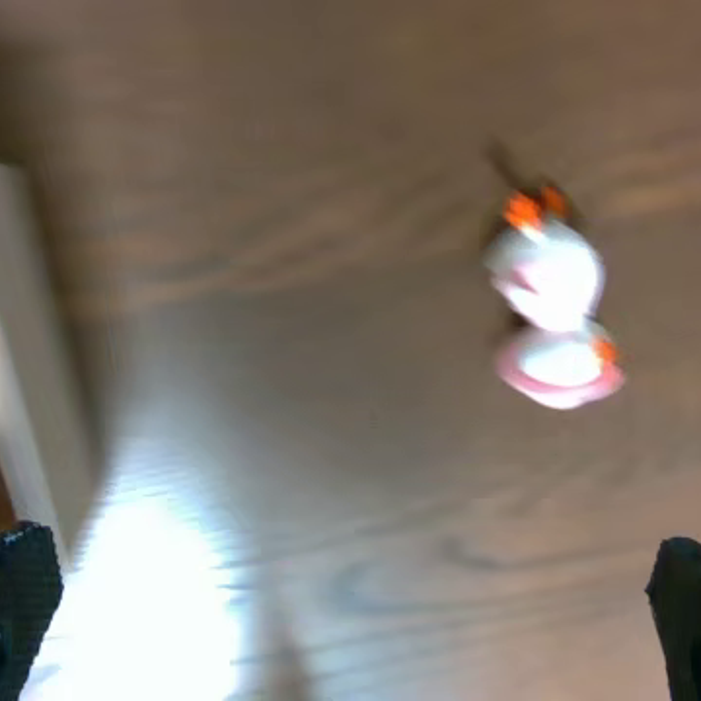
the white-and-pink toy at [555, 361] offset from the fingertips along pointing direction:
25.0 centimeters.
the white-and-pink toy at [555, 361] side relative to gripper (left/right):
Right.
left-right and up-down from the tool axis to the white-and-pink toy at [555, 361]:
11.5 centimeters right, 8.3 centimeters down.
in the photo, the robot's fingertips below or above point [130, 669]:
Above.
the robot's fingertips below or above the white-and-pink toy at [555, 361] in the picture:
Below.
